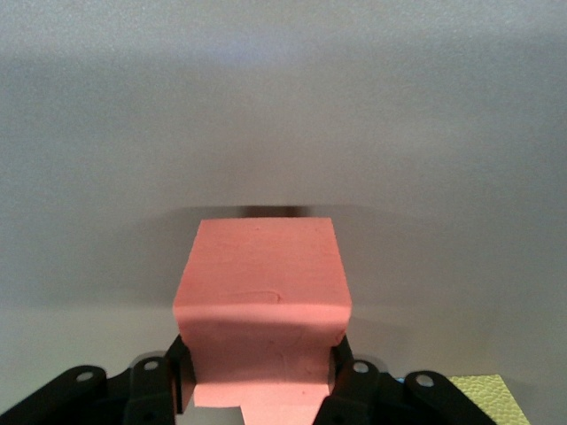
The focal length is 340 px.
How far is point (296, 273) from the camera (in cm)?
13.5
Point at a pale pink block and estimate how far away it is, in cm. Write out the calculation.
Location: (262, 301)
Edge pixels: (178, 322), (347, 320)
Size in the image = √((347 - 178)² + (322 - 320)²) = 169 px
Real size ≈ 6.1 cm
Distance = focal length · real size / size in the image = 340 · 6.1 / 169 = 12.3 cm
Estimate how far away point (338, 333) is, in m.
0.128
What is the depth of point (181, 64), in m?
0.153
